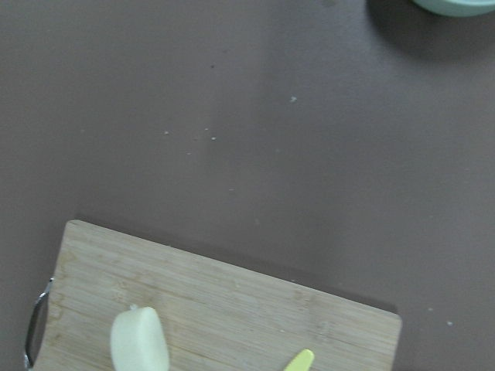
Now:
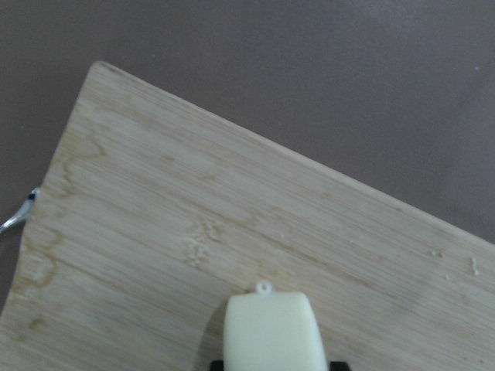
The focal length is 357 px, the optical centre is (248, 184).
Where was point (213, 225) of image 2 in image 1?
[122, 281]
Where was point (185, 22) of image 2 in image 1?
[104, 193]
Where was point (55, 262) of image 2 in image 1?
[62, 307]
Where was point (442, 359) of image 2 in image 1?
[232, 330]
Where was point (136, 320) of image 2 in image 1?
[97, 329]
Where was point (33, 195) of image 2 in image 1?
[51, 280]
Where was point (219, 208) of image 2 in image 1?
[123, 274]
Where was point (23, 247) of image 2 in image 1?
[49, 303]
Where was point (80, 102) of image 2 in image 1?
[64, 238]
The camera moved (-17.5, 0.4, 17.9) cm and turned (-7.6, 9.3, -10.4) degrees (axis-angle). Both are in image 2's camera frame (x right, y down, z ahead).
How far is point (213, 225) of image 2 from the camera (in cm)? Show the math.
Match in image 1: (122, 281)
Lens distortion: small
Corrected for the turn = (122, 281) rotated by (7.6, -9.3, 10.4) degrees = (44, 207)
Parallax in x = 44 - 213 = -169 px
Pixels from centre = 44 - 248 = -204 px
Depth = (focal length × move right - pixels from centre × move ahead) / parallax = (357 × (-17.5) - (-204) × 17.9) / (-169) = (-6247.5 - (-3651.6)) / (-169) = -2595.9 / (-169) = 15.4 cm
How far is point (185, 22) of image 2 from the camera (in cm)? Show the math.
Match in image 1: (104, 193)
Lens distortion: small
Corrected for the turn = (104, 193) rotated by (7.6, -9.3, 10.4) degrees = (35, 110)
Parallax in x = 35 - 185 = -150 px
Pixels from centre = 35 - 248 = -213 px
Depth = (focal length × move right - pixels from centre × move ahead) / parallax = (357 × (-17.5) - (-213) × 17.9) / (-150) = (-6247.5 - (-3812.7)) / (-150) = -2434.8 / (-150) = 16.2 cm
